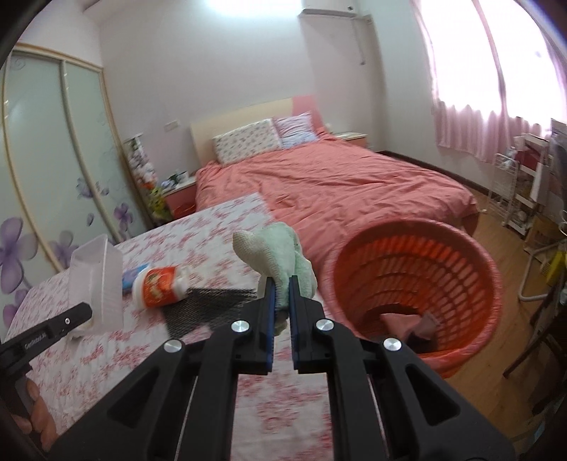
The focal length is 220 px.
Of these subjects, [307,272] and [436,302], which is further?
[436,302]

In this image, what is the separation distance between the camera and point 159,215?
223.6 cm

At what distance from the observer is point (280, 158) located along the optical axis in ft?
6.328

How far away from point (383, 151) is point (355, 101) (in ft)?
2.919

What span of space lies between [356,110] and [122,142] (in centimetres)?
302.2

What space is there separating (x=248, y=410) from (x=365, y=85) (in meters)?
3.365

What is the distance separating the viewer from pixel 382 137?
2821 millimetres

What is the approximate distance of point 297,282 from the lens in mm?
112

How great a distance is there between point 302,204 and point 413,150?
235.1 centimetres

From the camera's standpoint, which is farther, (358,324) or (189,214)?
(189,214)

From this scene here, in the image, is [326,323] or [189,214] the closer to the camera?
[326,323]

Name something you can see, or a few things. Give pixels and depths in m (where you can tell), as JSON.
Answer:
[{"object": "orange basket", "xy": [418, 284], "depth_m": 0.381}, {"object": "black mesh mat", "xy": [206, 309]}]

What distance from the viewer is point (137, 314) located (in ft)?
0.899

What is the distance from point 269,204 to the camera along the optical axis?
1103 mm

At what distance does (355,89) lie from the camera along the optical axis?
2.389 metres

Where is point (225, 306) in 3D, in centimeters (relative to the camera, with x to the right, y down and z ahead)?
(-7.4, 9.7, 26.5)

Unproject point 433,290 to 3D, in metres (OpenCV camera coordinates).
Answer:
(0.308, 0.119, 0.353)

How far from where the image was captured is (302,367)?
65mm
